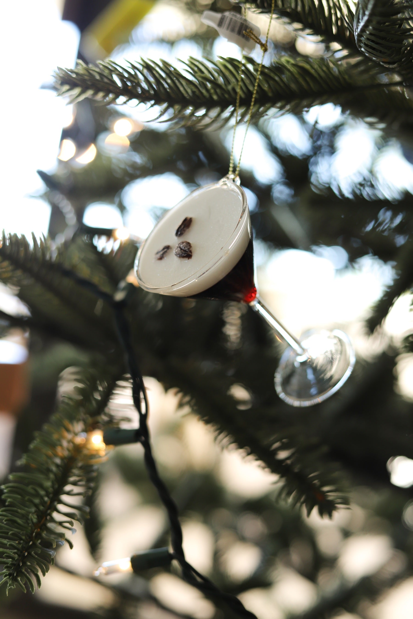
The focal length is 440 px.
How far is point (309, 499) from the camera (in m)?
0.183
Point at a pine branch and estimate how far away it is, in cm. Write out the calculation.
Pixel: (223, 409)
Opposite edges: (135, 296), (342, 504)
Apparent span = √((342 − 135)² + (504 − 296)²) = 293 px
True span ≈ 14.5 cm
Distance = focal length × true span / apparent span = 440 × 14.5 / 293 = 21.8 cm
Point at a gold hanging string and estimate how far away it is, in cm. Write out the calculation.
Pixel: (238, 101)
Opposite edges: (230, 174), (245, 6)
Apparent span = √((245 − 230)² + (174 − 6)²) = 169 px
True span ≈ 6.7 cm
Distance = focal length × true span / apparent span = 440 × 6.7 / 169 = 17.4 cm
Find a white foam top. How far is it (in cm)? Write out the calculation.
Pixel: (204, 238)
Opposite edges: (149, 289), (243, 192)
Apparent span = √((243 − 149)² + (289 − 192)²) = 135 px
True span ≈ 5.8 cm
Distance = focal length × true span / apparent span = 440 × 5.8 / 135 = 18.9 cm
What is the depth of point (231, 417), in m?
0.208
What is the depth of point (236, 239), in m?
0.179
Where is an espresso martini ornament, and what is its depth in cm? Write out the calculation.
Pixel: (228, 273)
Opposite edges: (181, 202), (324, 397)
Apparent span = √((324 − 181)² + (397 − 202)²) = 242 px
True span ≈ 10.8 cm
Distance = focal length × true span / apparent span = 440 × 10.8 / 242 = 19.6 cm
